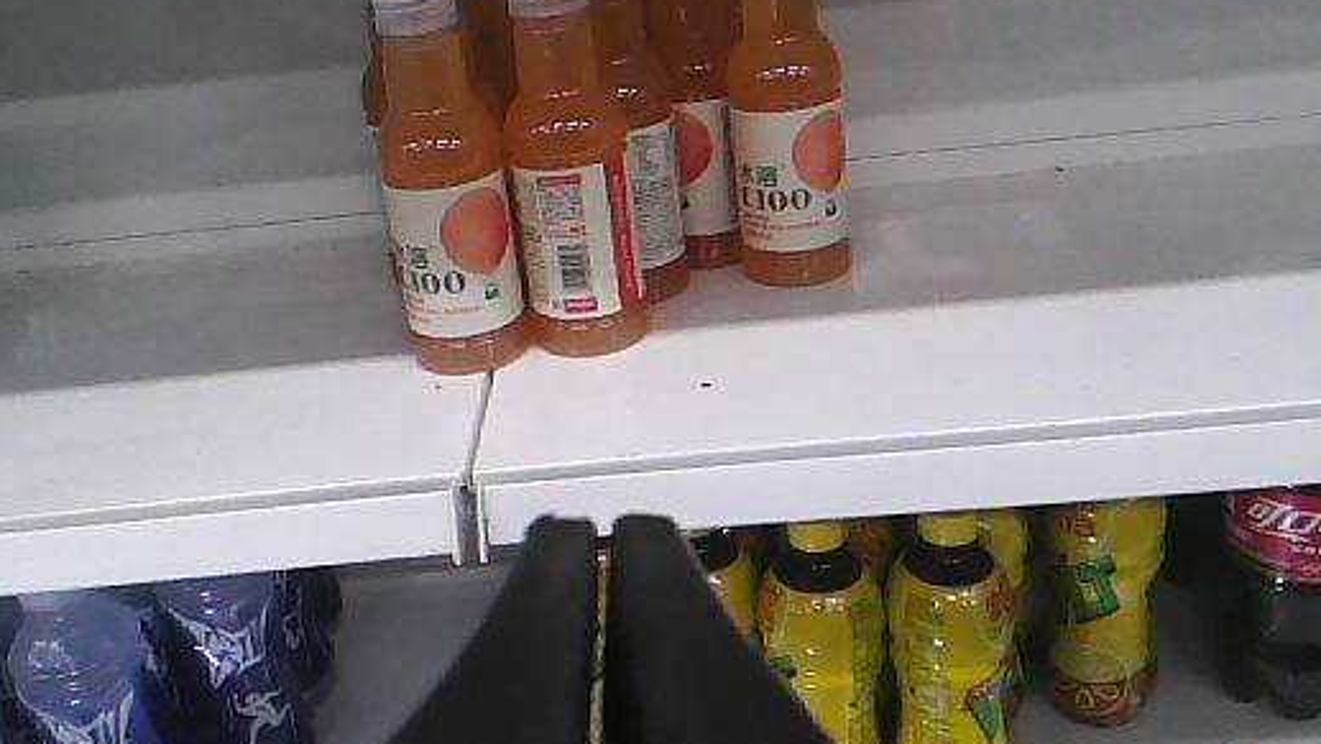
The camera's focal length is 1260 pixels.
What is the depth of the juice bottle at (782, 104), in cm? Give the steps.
Real size ≈ 6.0 cm
Edge pixels: (730, 108), (840, 101)
Apparent size = √((840 − 730)² + (108 − 101)²) = 110 px
Distance = focal length × real size ÷ apparent size = 1260 × 6.0 ÷ 110 = 68.7 cm
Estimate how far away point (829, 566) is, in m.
0.676
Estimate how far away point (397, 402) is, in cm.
64.7
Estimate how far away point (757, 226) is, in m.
0.721
